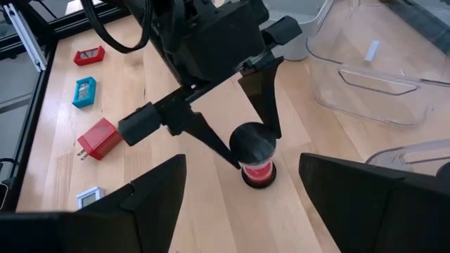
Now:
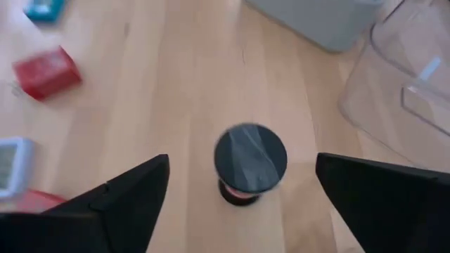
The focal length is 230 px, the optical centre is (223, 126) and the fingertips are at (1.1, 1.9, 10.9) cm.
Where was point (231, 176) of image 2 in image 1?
[244, 156]
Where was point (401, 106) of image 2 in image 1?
[348, 84]
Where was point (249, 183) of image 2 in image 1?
[256, 157]
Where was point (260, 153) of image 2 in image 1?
[258, 139]
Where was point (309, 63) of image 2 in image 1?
[283, 73]
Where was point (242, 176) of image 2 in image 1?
[250, 154]
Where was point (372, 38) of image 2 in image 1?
[308, 47]
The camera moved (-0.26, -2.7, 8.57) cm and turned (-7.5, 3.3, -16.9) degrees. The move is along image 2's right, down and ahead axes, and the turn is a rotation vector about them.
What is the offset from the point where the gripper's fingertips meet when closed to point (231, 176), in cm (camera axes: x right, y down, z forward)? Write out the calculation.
Match in image 1: (244, 156)
Lens distortion: small
With the camera's turn undone = (244, 156) rotated by (7.5, -3.3, 16.9) degrees = (226, 129)
Shift in y = 129 − 176 = -47 px
Pixels from centre = 129 − 126 = 3 px
Depth = (focal length × move down − pixels from centre × move ahead) ÷ shift = (230 × (-2.7) − 3 × 8.57) ÷ (-47) = (-621 − 25.71) ÷ (-47) = -646.71 ÷ (-47) = 13.8 cm
Right of the camera = (x − centre x) × depth ÷ focal length = (231 − 223) × 13.8 ÷ 230 = 0.5 cm
Down from the camera = (y − centre y) × depth ÷ focal length = (176 − 126) × 13.8 ÷ 230 = 3.0 cm
Offset = (right, down, depth) − fingertips = (0.5, 3.0, 13.8) − (1.1, 1.9, 10.9) = (-0.6, 1.1, 2.9) cm
Between the fingers? no
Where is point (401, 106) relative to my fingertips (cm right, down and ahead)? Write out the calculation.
Match in image 1: (348, 84)
Lens distortion: small
With the camera's turn undone = (348, 84) rotated by (7.5, -3.3, 16.9) degrees = (345, 91)
Shift in x = 345 − 401 = -56 px
Pixels from centre = 345 − 223 = 122 px
Depth = (focal length × move right − pixels from centre × move ahead) ÷ shift = (230 × (-0.26) − 122 × 8.57) ÷ (-56) = (-59.8 − 1045.54) ÷ (-56) = -1105.34 ÷ (-56) = 19.7 cm
Right of the camera ≈ 15.4 cm
Down from the camera ≈ -1.7 cm
Offset = (right, down, depth) − fingertips = (15.4, -1.7, 19.7) − (1.1, 1.9, 10.9) = (14.3, -3.6, 8.8) cm
Between the fingers? no
